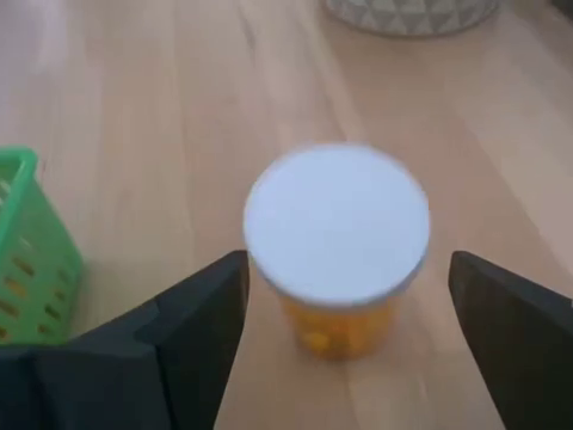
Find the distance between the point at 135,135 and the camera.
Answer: 215 millimeters
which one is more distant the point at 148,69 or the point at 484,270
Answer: The point at 148,69
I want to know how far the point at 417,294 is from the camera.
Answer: 145 millimeters
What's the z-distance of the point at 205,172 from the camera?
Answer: 193 millimeters
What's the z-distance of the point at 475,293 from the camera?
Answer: 90 millimeters
